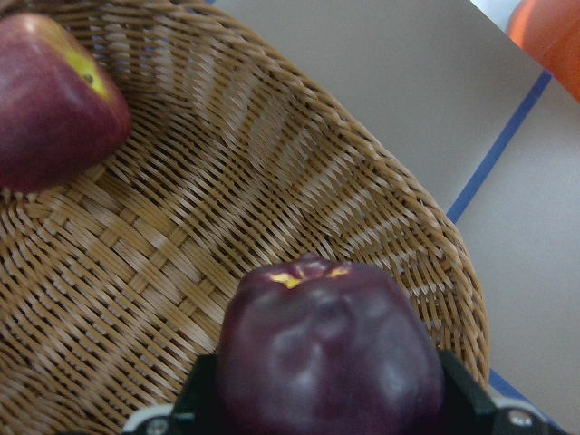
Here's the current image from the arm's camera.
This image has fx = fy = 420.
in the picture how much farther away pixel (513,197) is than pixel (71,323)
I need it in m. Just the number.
0.100

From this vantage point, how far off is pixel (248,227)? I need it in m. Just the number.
0.265

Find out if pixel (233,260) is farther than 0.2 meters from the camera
Yes

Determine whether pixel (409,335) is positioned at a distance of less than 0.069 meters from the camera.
No

